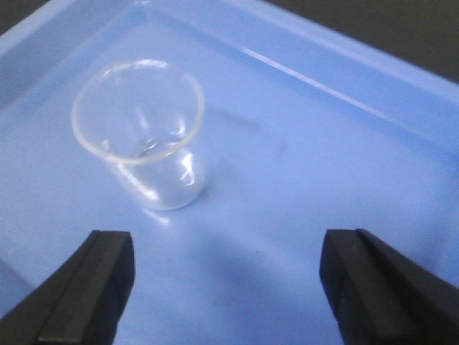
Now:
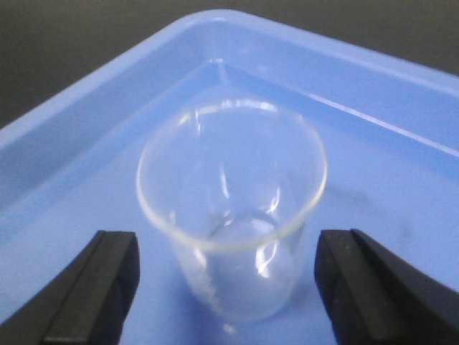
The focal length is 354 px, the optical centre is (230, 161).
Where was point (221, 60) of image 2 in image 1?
[147, 2]
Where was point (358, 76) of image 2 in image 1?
[256, 22]
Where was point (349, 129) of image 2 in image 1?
[251, 66]
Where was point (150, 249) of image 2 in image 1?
[95, 167]
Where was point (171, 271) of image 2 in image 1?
[113, 182]
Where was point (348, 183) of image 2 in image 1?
[246, 111]
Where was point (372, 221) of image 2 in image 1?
[259, 138]
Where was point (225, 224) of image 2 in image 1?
[151, 147]
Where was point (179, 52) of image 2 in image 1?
out of view
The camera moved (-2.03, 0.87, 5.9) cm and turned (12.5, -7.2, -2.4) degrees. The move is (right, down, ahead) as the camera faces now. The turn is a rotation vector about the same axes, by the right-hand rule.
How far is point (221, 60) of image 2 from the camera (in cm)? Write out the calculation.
Match in image 1: (147, 2)
Lens distortion: small
With the camera's turn undone = (147, 2) rotated by (-12.5, 7.2, 2.4) degrees = (202, 88)
Disparity in y = 88 − 60 = 28 px
Pixels from centre = 88 − 161 = -73 px
Depth = (focal length × move down − pixels from centre × move ahead) ÷ disparity = (354 × 0.87 − (-73) × 5.9) ÷ 28 = (307.98 − (-430.7)) ÷ 28 = 738.68 ÷ 28 = 26.4 cm
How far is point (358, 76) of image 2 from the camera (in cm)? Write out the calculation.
Match in image 1: (256, 22)
Lens distortion: small
With the camera's turn undone = (256, 22) rotated by (-12.5, 7.2, 2.4) degrees = (303, 106)
Disparity in x = 303 − 358 = -55 px
Pixels from centre = 303 − 230 = 73 px
Depth = (focal length × move right − pixels from centre × move ahead) ÷ disparity = (354 × (-2.03) − 73 × 5.9) ÷ (-55) = (-718.62 − 430.7) ÷ (-55) = -1149.32 ÷ (-55) = 20.9 cm
